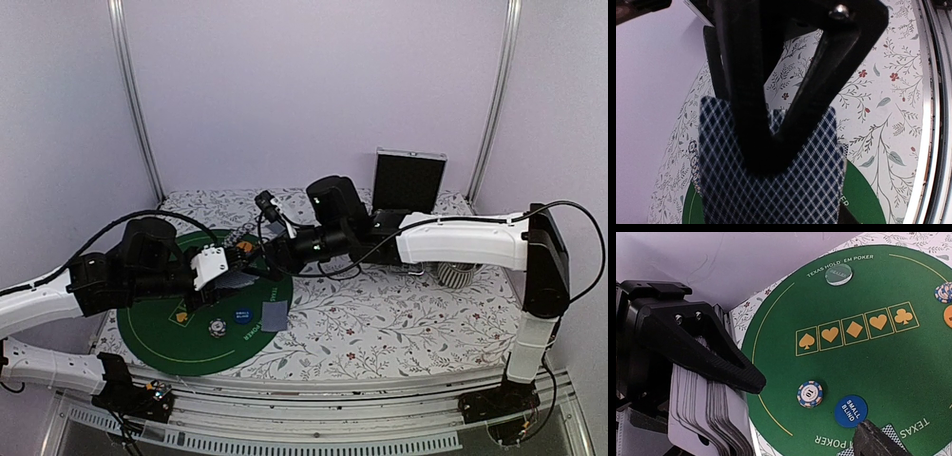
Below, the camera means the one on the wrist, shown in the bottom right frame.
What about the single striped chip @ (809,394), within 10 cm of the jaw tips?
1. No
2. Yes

1

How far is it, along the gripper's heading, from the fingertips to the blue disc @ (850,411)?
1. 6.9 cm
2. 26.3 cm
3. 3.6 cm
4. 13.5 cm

4

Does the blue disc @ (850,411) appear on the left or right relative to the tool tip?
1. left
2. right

2

